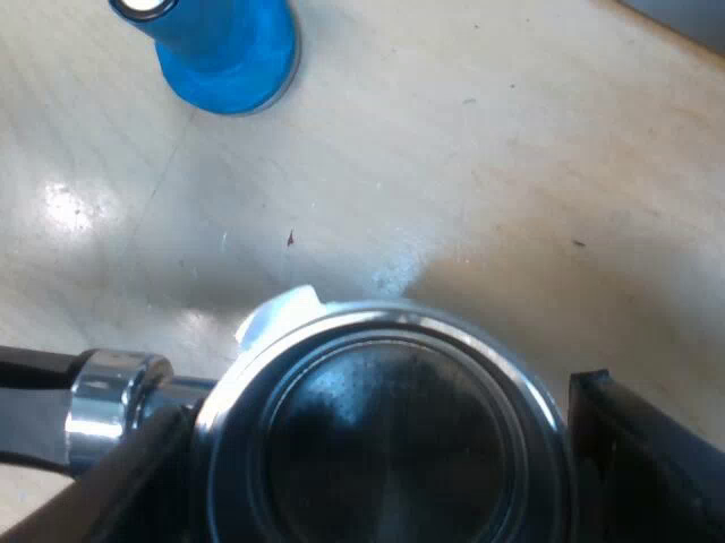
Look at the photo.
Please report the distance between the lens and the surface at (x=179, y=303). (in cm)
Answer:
Looks like 26.5 cm.
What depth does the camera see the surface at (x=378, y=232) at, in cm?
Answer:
Its depth is about 25.2 cm.
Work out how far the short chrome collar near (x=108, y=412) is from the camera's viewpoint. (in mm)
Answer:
Its depth is about 133 mm.
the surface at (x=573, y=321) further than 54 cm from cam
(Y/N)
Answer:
N
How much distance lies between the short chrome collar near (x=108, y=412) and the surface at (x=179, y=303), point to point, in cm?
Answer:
approx 13.5 cm
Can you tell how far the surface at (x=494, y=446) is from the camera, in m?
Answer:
I'd estimate 0.123 m.
